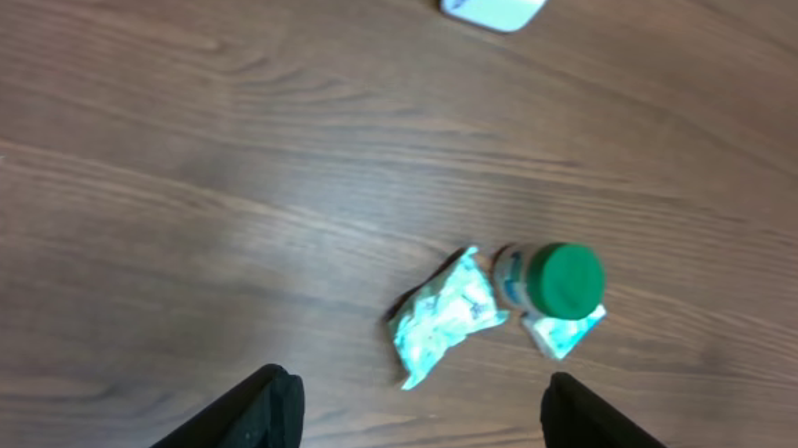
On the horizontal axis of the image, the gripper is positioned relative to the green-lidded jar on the left.
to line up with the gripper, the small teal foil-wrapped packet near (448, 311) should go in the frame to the left.
